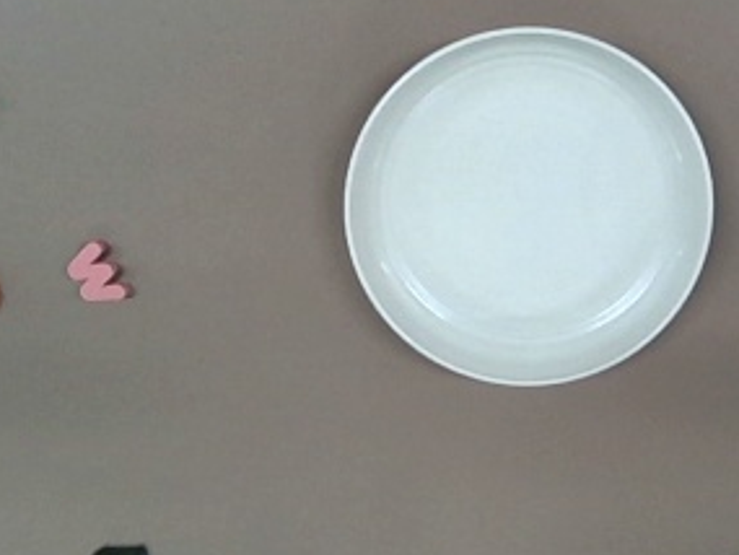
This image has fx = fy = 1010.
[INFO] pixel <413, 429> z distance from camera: 60.7 centimeters.
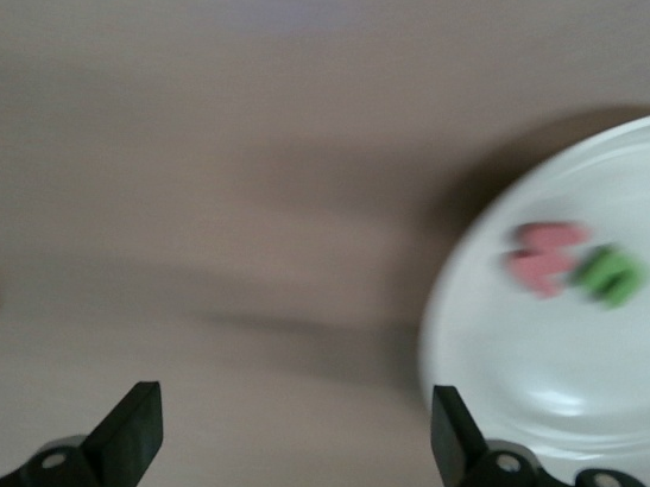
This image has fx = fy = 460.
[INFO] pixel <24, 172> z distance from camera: 20.2 centimeters.
